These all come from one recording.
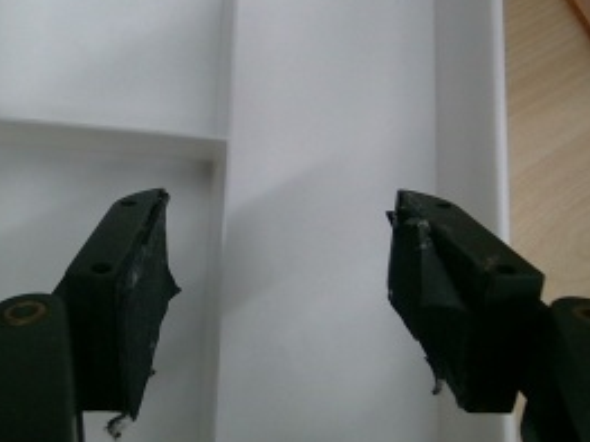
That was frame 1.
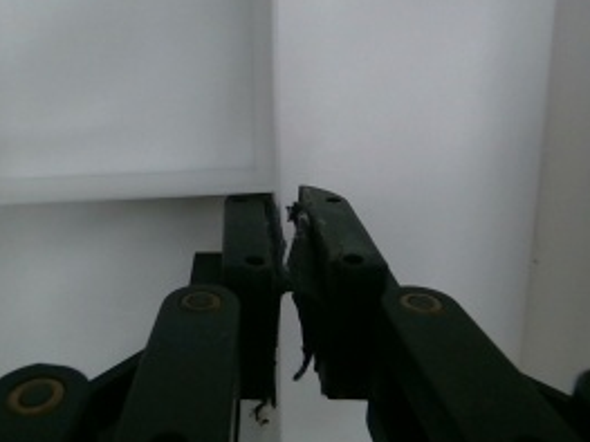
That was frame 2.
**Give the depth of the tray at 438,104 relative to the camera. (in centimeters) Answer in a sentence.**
Measured from the camera, the tray at 438,104 is 12.3 cm away.

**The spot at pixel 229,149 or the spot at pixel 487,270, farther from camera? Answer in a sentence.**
Of the spot at pixel 229,149 and the spot at pixel 487,270, the camera is farther from the spot at pixel 487,270.

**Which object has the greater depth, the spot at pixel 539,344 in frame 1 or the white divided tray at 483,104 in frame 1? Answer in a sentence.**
Of the two, the spot at pixel 539,344 in frame 1 and the white divided tray at 483,104 in frame 1, the farther is the white divided tray at 483,104 in frame 1.

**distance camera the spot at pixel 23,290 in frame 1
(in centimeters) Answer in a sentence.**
In camera coordinates, the spot at pixel 23,290 in frame 1 has a depth of 13.4 cm.

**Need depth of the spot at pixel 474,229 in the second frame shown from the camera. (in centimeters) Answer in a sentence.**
The camera sees the spot at pixel 474,229 in the second frame shown at a depth of 13.5 cm.

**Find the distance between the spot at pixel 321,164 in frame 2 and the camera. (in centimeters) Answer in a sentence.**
The depth of the spot at pixel 321,164 in frame 2 is 12.2 cm.

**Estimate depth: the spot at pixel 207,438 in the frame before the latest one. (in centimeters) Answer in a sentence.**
The estimated depth of the spot at pixel 207,438 in the frame before the latest one from the camera is 14.0 cm.

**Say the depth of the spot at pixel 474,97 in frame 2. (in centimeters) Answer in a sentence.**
The distance between the camera and the spot at pixel 474,97 in frame 2 comes out to 12.5 cm.

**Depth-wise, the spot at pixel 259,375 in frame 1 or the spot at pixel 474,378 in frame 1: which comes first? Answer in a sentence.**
Looking at the spot at pixel 259,375 in frame 1 and the spot at pixel 474,378 in frame 1, the camera sits closer to the spot at pixel 474,378 in frame 1.

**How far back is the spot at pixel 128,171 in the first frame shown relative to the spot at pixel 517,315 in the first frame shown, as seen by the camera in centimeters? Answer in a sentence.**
The camera's distance to the spot at pixel 128,171 in the first frame shown is greater than its distance to the spot at pixel 517,315 in the first frame shown by 6.8 cm.

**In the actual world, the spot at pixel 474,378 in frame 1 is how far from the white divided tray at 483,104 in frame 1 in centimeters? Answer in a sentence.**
The vector from the spot at pixel 474,378 in frame 1 to the white divided tray at 483,104 in frame 1 has a length of 11.2 cm.

